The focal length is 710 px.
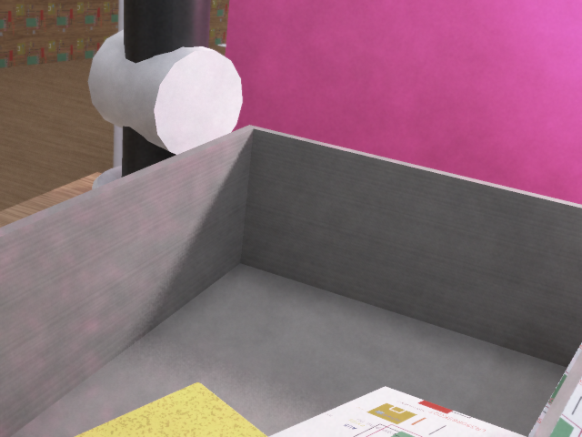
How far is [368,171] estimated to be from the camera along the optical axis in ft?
1.70

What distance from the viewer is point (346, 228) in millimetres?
541

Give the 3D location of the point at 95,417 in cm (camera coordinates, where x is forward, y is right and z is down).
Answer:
(39.6, -10.9, 11.1)

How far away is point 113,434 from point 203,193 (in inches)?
8.08

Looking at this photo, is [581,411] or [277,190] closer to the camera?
[581,411]

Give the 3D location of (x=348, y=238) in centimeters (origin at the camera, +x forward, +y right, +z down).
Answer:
(54.3, 4.4, 1.6)

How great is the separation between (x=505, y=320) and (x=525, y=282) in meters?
0.03

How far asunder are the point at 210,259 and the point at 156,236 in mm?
87

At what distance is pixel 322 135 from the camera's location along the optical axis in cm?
96.9

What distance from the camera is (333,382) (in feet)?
1.48

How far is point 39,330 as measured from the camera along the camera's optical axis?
373mm

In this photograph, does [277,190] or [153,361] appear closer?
[153,361]

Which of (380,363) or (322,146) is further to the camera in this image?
(322,146)

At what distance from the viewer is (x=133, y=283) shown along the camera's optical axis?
0.45 m

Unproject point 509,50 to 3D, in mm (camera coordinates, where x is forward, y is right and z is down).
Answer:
(840, 260, -199)

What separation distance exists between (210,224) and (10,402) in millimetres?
201

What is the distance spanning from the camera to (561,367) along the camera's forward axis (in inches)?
19.73

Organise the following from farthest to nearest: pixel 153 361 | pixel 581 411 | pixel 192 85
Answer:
pixel 192 85 > pixel 153 361 > pixel 581 411

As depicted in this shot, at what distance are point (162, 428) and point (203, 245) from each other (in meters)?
0.20

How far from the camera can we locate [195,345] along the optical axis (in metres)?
0.47

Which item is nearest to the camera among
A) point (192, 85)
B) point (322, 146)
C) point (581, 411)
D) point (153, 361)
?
point (581, 411)

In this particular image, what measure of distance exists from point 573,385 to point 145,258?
26.7cm

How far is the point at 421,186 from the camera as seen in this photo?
50.6 cm
